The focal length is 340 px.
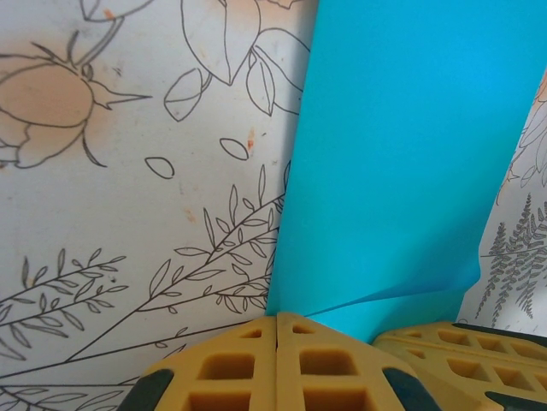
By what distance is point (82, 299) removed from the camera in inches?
2.60

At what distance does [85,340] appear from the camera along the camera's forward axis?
0.227ft

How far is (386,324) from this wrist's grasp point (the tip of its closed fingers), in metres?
0.048

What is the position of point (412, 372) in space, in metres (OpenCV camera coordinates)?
(0.026, 0.031, 0.061)

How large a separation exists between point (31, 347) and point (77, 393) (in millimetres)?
16

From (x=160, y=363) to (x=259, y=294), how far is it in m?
0.030

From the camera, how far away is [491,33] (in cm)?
9.6

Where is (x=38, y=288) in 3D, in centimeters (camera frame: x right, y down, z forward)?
(-4.3, 1.5, 6.1)

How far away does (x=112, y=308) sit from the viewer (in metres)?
0.070

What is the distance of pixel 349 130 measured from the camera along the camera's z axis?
82mm

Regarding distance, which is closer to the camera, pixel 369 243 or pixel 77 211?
pixel 77 211

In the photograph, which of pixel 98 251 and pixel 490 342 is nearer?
pixel 98 251

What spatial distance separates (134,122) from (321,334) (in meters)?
0.060

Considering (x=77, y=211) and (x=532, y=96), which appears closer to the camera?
(x=77, y=211)

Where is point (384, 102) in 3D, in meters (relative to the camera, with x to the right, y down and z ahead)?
(0.029, -0.026, 0.084)

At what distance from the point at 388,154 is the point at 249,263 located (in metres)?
0.047

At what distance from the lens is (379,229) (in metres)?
0.100

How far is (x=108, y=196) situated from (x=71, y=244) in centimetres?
1.1

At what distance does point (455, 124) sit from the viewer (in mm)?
100

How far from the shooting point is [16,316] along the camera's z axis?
61mm

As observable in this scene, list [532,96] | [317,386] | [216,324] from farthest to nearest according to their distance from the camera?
[532,96], [216,324], [317,386]

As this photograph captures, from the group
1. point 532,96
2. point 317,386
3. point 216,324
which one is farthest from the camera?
point 532,96

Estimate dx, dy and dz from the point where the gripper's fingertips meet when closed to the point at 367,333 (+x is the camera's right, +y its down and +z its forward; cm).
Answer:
(3.2, 0.9, 2.2)

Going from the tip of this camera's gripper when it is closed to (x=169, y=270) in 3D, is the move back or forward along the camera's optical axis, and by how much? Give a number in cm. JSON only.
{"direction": "back", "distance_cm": 2.0}

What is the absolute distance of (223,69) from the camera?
0.065m

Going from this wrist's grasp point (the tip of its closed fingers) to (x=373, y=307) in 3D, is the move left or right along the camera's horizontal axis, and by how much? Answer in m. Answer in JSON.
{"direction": "right", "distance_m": 0.033}
